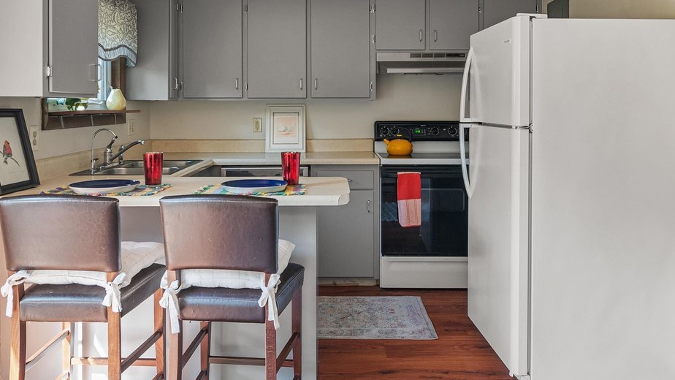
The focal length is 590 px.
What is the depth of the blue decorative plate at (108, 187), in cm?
257.4
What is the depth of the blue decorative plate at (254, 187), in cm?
255.5
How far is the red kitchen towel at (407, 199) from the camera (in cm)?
399.0
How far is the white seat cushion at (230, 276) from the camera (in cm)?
200.0
